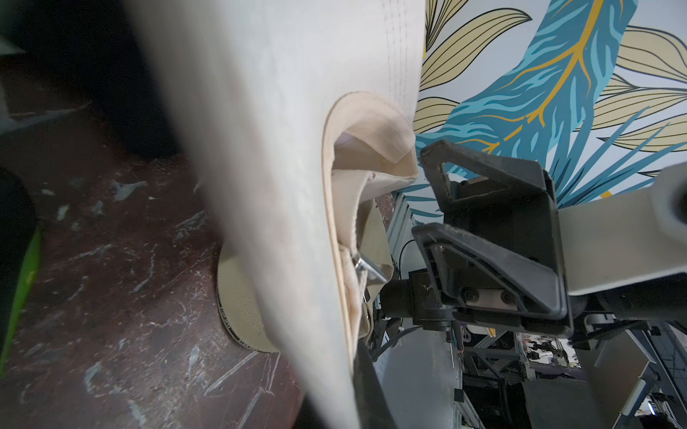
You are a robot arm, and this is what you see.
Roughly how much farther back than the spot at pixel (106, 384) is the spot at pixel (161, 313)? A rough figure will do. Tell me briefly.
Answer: Around 32 mm deeper.
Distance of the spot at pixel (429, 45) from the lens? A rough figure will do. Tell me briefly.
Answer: 489 mm from the camera.
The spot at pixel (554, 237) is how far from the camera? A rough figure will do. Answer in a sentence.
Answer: The spot at pixel (554, 237) sits about 140 mm away.
